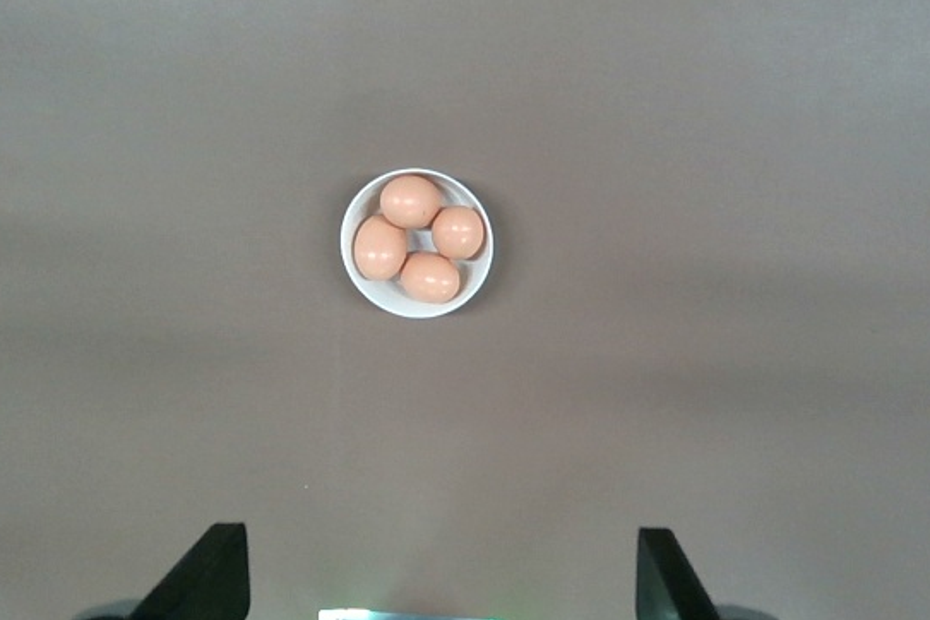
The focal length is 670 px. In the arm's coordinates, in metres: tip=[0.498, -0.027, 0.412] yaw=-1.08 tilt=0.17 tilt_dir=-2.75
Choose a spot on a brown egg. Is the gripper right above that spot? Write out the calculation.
Brown egg: at (429, 276)
Going straight down, the gripper lands at: (480, 244)
Offset right in the image ≈ -0.041 m
Offset up in the image ≈ -0.024 m
Image right, in the arm's axes = (cos(yaw), sin(yaw)) = (cos(-1.08), sin(-1.08)) = (0.471, -0.882)
Image up, in the arm's axes = (-sin(yaw), cos(yaw)) = (0.882, 0.471)
Move = offset right × image right + offset up × image up = -0.041 × (0.471, -0.882) + (-0.024) × (0.882, 0.471) = (-0.040, 0.025) m
Target = tip + move = (0.498, -0.027) + (-0.040, 0.025) = (0.458, -0.002) m
Distance to move = √((-0.040)² + 0.025²) = 0.047 m
Lined up (within 0.02 m)? 0.047 ≥ 0.02, so no
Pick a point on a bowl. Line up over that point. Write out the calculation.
Bowl: at (382, 293)
Going straight down, the gripper lands at: (480, 244)
Offset right in the image ≈ -0.081 m
Offset up in the image ≈ -0.041 m
Image right, in the arm's axes = (cos(yaw), sin(yaw)) = (cos(-1.08), sin(-1.08)) = (0.471, -0.882)
Image up, in the arm's axes = (-sin(yaw), cos(yaw)) = (0.882, 0.471)
Move = offset right × image right + offset up × image up = -0.081 × (0.471, -0.882) + (-0.041) × (0.882, 0.471) = (-0.074, 0.052) m
Target = tip + move = (0.498, -0.027) + (-0.074, 0.052) = (0.424, 0.025) m
Distance to move = √((-0.074)² + 0.052²) = 0.090 m
Lined up already (within 0.02 m)? 0.090 ≥ 0.02, so no
